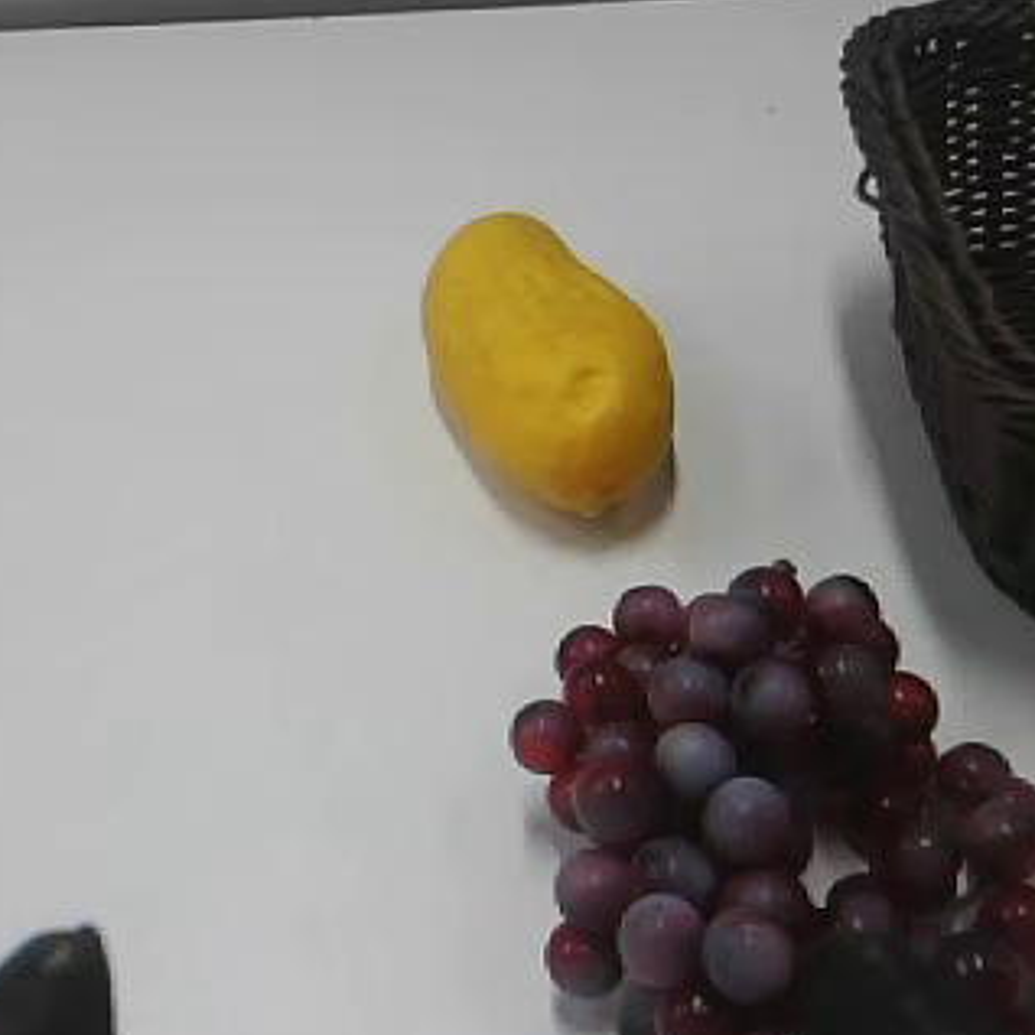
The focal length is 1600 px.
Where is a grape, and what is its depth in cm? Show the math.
Location: (662, 929)
Edges: (662, 896), (662, 987)
Apparent size = 987 - 896 = 91 px
Physical size ~ 1.8 cm
Depth = focal length * physical size / apparent size = 1600 * 1.8 / 91 = 31.6 cm
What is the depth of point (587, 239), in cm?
56.0
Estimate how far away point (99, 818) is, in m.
0.41
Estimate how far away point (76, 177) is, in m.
0.60
